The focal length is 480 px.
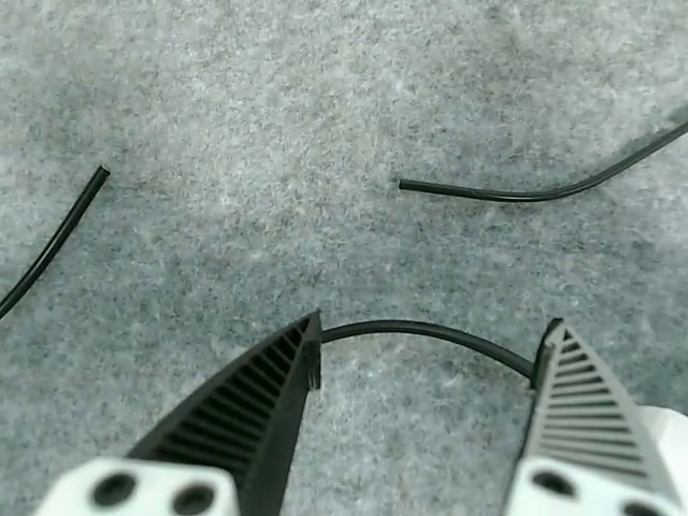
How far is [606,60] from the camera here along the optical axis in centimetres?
18.4

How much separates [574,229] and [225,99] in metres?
0.140

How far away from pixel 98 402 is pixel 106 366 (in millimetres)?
13

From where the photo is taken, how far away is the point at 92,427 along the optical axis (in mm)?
172

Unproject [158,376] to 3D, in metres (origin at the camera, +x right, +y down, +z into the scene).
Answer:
(-0.066, 0.042, 0.173)

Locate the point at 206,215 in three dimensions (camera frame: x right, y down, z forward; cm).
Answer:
(-5.1, -1.6, 18.3)

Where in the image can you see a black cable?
(377, 324)

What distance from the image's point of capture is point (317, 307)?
0.173 meters

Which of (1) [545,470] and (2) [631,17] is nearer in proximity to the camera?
(1) [545,470]

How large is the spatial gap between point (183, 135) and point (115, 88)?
36 millimetres

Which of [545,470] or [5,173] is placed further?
[5,173]

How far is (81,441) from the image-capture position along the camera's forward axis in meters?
0.171

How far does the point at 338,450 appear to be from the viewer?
0.161m

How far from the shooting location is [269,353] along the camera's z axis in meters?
0.111

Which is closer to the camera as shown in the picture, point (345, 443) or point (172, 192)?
point (345, 443)

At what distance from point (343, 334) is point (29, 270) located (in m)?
0.119

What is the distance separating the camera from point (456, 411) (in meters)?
0.159

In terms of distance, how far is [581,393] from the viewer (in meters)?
0.089
